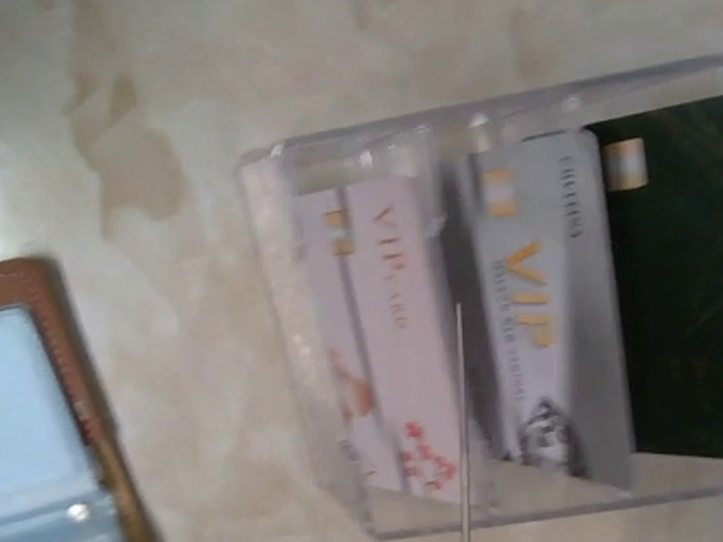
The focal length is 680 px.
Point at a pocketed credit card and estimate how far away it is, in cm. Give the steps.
Pixel: (530, 194)
Edges: (524, 142), (572, 476)
Apparent span = sqrt((572 - 524)^2 + (476 - 142)^2) = 337 px
True span ≈ 8.5 cm
Depth = focal length * true span / apparent span = 680 * 8.5 / 337 = 17.2 cm
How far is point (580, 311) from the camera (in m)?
0.160
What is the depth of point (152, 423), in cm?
21.1
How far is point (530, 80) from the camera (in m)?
0.199
